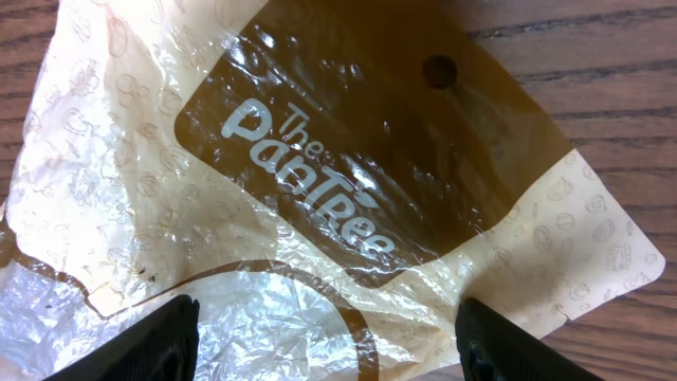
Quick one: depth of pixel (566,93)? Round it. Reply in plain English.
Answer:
The z-distance from the camera to pixel (566,93) is 3 in.
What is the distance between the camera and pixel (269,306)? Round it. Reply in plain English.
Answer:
Pixel (269,306) sits 4 in from the camera.
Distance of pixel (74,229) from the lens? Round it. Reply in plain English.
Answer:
Pixel (74,229) has a depth from the camera of 4 in.
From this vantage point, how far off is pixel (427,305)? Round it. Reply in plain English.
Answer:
The estimated depth of pixel (427,305) from the camera is 4 in.
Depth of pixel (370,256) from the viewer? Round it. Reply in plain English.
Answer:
The distance from the camera to pixel (370,256) is 4 in.
